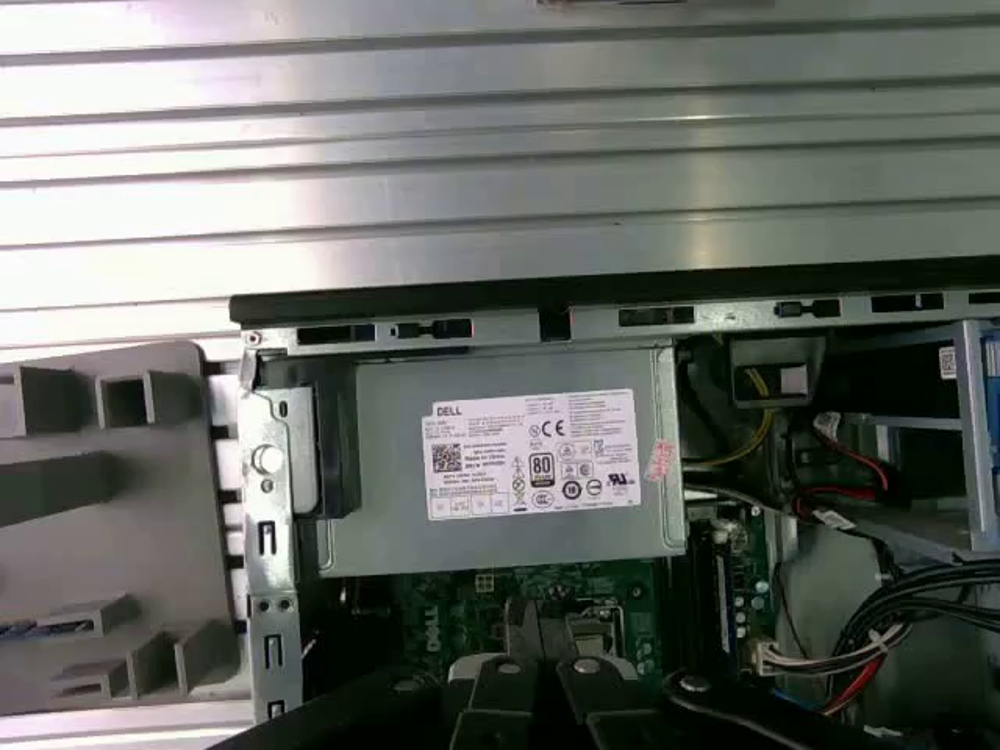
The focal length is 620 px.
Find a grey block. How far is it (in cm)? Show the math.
Location: (42, 488)
Opposite edges: (51, 458), (58, 513)
Apparent span = sqrt((58 - 51)^2 + (513 - 458)^2) = 55 px
True span: about 3.0 cm
Distance = focal length * true span / apparent span = 620 * 3.0 / 55 = 33.8 cm
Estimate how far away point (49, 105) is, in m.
0.381
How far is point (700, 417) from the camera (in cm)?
38.0
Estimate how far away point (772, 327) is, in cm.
21.9
